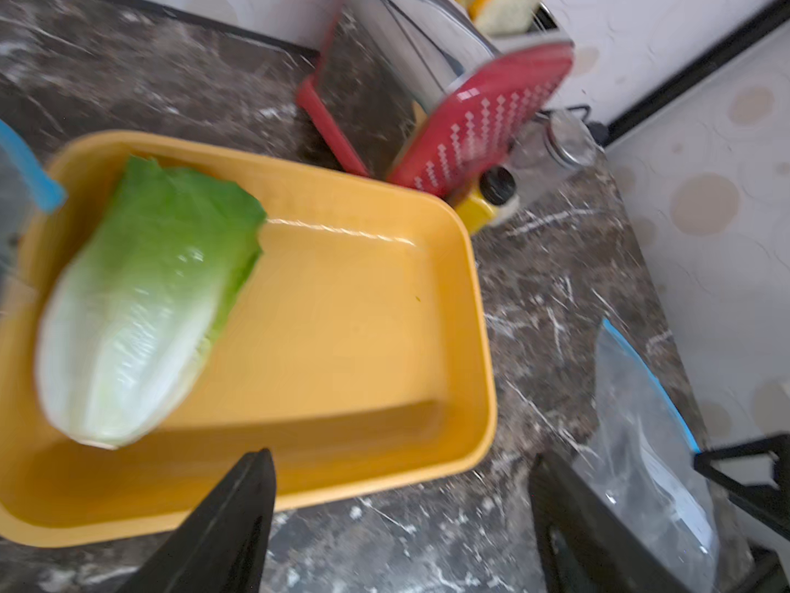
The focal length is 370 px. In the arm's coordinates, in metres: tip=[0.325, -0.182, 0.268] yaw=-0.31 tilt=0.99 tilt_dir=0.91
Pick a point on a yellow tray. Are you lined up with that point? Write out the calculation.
Yellow tray: pixel (346, 376)
Going straight down, the gripper lands at: (254, 455)
Gap right in the picture ≈ 0.074 m
Gap up in the picture ≈ 0.063 m
Picture right, in the arm's axes = (cos(yaw), sin(yaw)) = (cos(-0.31), sin(-0.31)) = (0.952, -0.305)
Picture up, in the arm's axes = (-sin(yaw), cos(yaw)) = (0.305, 0.952)
Move = gap right * picture right + gap up * picture up = 0.074 * (0.952, -0.305) + 0.063 * (0.305, 0.952) = (0.090, 0.037) m
Goal = tip + move = (0.325, -0.182) + (0.090, 0.037) = (0.415, -0.145) m
Distance to move = sqrt(0.090^2 + 0.037^2) = 0.097 m
Lined up (within 0.02 m)? 0.097 >= 0.02, so no
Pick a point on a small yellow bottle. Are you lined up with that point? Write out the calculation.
Small yellow bottle: pixel (489, 193)
Going straight down, the gripper lands at: (254, 455)
Gap right in the picture ≈ 0.190 m
Gap up in the picture ≈ 0.235 m
Picture right, in the arm's axes = (cos(yaw), sin(yaw)) = (cos(-0.31), sin(-0.31)) = (0.952, -0.305)
Picture up, in the arm's axes = (-sin(yaw), cos(yaw)) = (0.305, 0.952)
Move = gap right * picture right + gap up * picture up = 0.190 * (0.952, -0.305) + 0.235 * (0.305, 0.952) = (0.253, 0.166) m
Goal = tip + move = (0.325, -0.182) + (0.253, 0.166) = (0.578, -0.016) m
Distance to move = sqrt(0.253^2 + 0.166^2) = 0.303 m
Lined up (within 0.02 m)? 0.303 >= 0.02, so no
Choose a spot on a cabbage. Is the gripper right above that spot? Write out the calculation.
Cabbage: pixel (144, 294)
Going straight down, the gripper lands at: (254, 455)
Gap right in the picture ≈ -0.091 m
Gap up in the picture ≈ 0.086 m
Picture right, in the arm's axes = (cos(yaw), sin(yaw)) = (cos(-0.31), sin(-0.31)) = (0.952, -0.305)
Picture up, in the arm's axes = (-sin(yaw), cos(yaw)) = (0.305, 0.952)
Move = gap right * picture right + gap up * picture up = -0.091 * (0.952, -0.305) + 0.086 * (0.305, 0.952) = (-0.060, 0.110) m
Goal = tip + move = (0.325, -0.182) + (-0.060, 0.110) = (0.265, -0.072) m
Distance to move = sqrt((-0.060)^2 + 0.110^2) = 0.125 m
Lined up (within 0.02 m)? 0.125 >= 0.02, so no
